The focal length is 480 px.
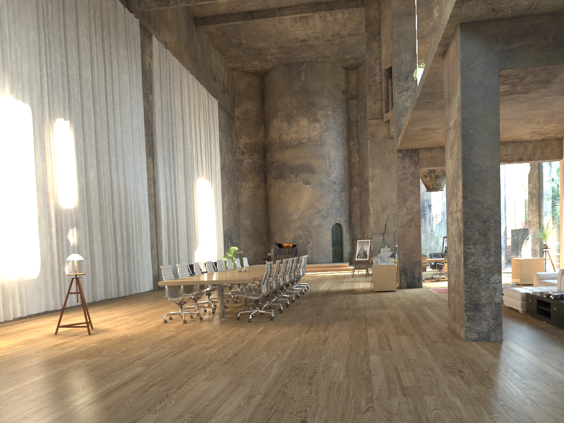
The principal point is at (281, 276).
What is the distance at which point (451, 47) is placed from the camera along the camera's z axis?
247 inches

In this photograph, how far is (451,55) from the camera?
247 inches

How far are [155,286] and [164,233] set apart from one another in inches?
76.3

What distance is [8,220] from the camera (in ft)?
31.0

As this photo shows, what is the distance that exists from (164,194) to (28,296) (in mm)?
7824

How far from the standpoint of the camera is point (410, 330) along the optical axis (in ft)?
22.8

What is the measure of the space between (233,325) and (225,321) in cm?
51

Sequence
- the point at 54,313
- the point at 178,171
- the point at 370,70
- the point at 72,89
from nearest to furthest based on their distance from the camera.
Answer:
the point at 54,313 < the point at 72,89 < the point at 178,171 < the point at 370,70

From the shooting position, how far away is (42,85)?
10594 millimetres

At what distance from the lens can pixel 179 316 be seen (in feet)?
30.8

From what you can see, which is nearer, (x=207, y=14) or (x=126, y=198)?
(x=126, y=198)

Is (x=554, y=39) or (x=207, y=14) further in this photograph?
(x=207, y=14)

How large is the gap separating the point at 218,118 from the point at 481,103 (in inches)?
810

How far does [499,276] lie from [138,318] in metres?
6.50

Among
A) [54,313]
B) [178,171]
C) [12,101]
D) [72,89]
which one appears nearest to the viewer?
[12,101]

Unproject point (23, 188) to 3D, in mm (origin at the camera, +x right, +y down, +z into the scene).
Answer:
(-5272, -1815, 9888)

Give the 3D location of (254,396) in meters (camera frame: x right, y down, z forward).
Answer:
(-0.23, 1.01, 4.09)

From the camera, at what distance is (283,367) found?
5.04 meters

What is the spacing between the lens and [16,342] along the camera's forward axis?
23.7 feet

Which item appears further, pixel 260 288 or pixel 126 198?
pixel 126 198

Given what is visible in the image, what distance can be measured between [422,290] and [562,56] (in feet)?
25.5

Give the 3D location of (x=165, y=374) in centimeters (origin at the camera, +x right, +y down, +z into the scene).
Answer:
(-119, 100, 493)

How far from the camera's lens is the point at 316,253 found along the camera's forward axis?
89.9 feet
